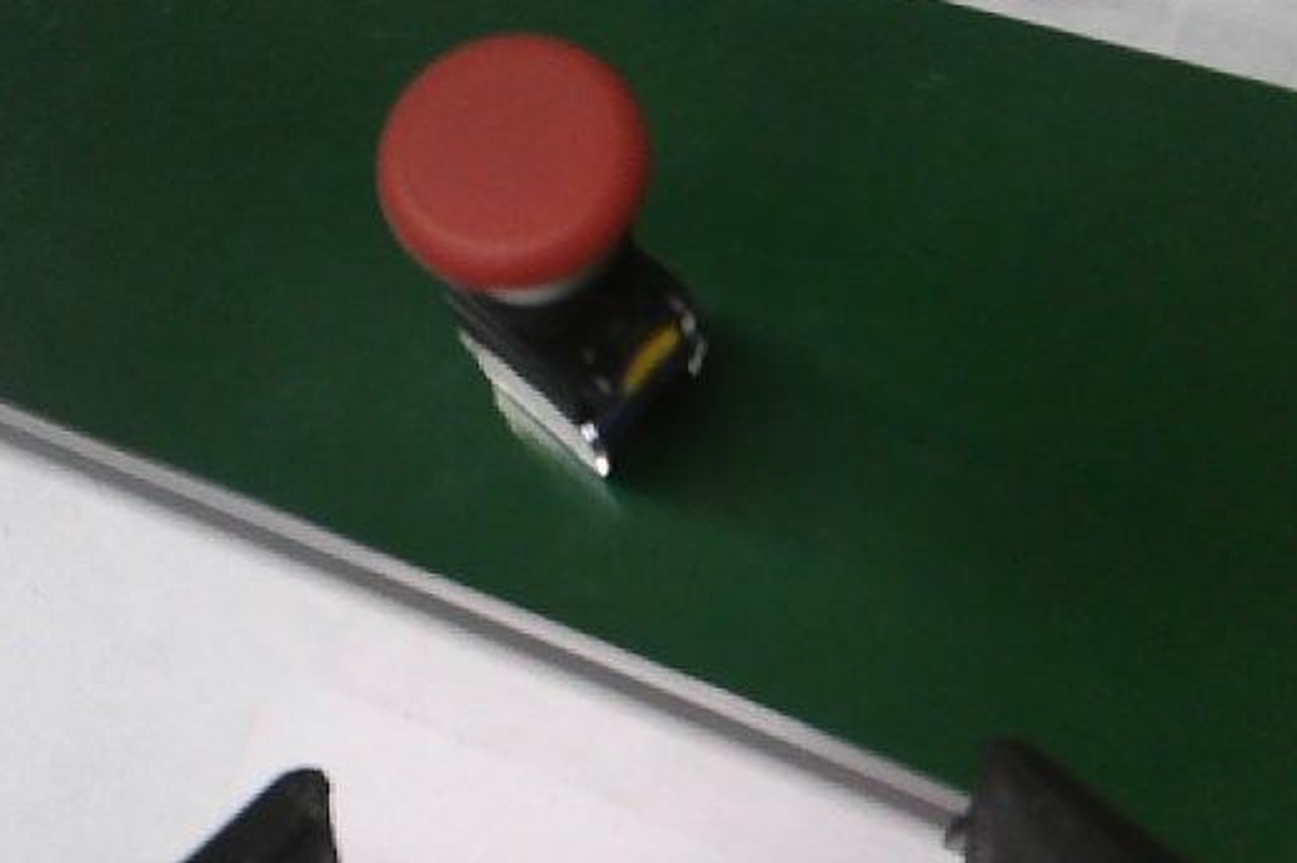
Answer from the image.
The red button is approximately 3.6 cm in width.
The red button is at a depth of 16.0 cm.
